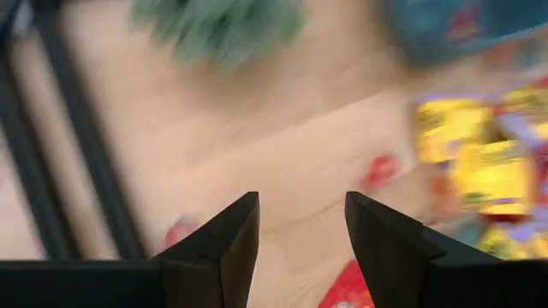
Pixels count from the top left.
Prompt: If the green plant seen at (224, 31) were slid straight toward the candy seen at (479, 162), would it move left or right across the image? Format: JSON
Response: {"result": "right"}

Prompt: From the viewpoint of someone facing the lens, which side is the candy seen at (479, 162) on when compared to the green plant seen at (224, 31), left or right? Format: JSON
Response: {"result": "left"}

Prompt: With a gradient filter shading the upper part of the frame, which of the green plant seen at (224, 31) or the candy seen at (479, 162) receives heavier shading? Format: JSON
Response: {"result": "the green plant"}

